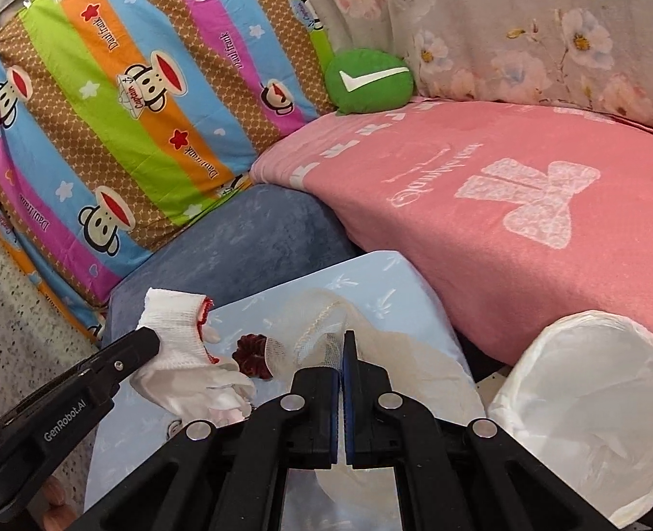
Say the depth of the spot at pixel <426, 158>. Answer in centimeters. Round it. 60
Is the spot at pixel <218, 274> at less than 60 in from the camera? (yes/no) yes
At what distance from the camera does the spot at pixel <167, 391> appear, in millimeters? 159
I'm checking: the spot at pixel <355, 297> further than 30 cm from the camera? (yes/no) yes
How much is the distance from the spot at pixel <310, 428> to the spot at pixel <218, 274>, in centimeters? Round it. 68
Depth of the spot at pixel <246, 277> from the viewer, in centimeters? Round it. 73
